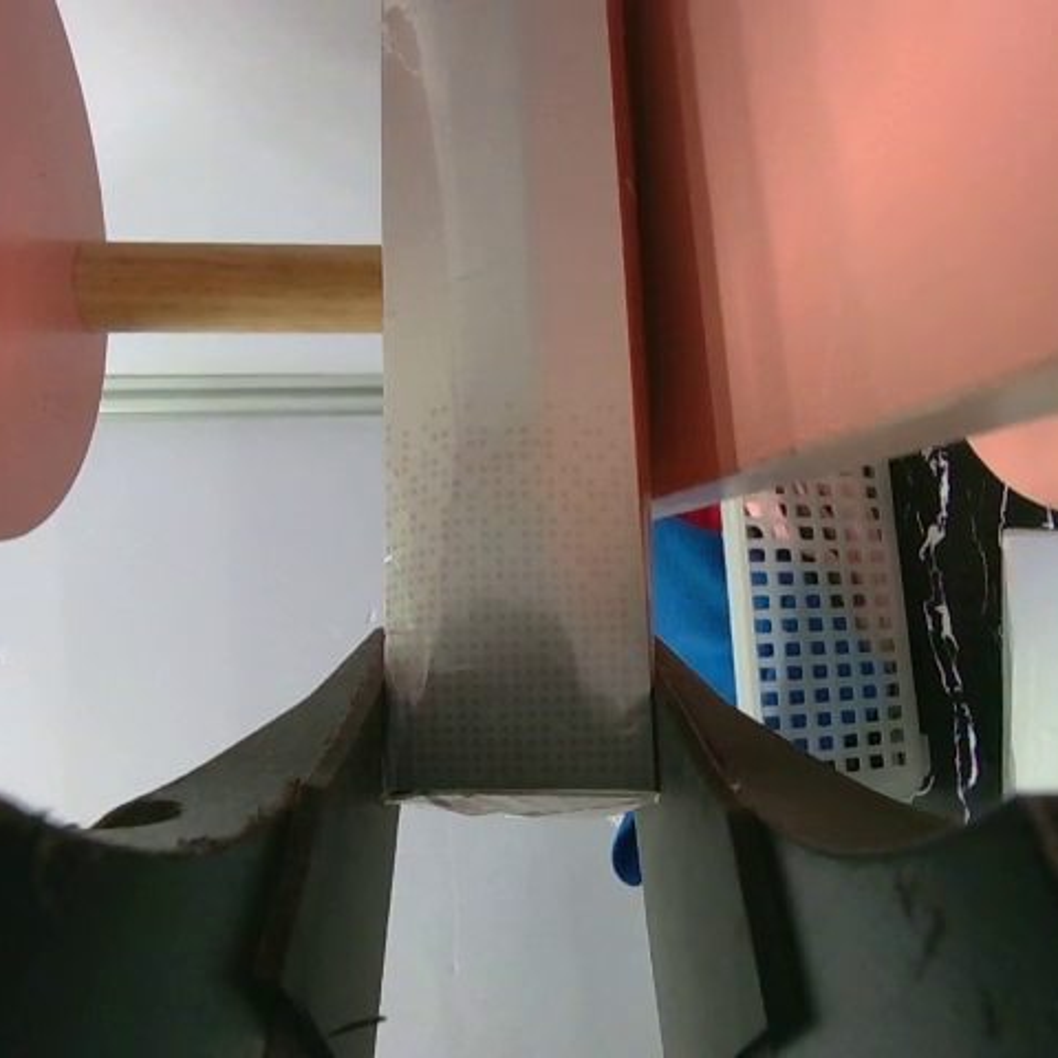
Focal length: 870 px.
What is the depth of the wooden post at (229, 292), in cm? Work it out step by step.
Physical size ≈ 2.8 cm
Edge pixels: (229, 245), (229, 331)
Apparent size = 331 − 245 = 86 px
Distance from the camera = focal length × physical size / apparent size = 870 × 2.8 / 86 = 28.3 cm
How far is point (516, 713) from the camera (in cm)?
11.6
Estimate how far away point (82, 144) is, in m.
0.276
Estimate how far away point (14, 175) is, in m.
0.228
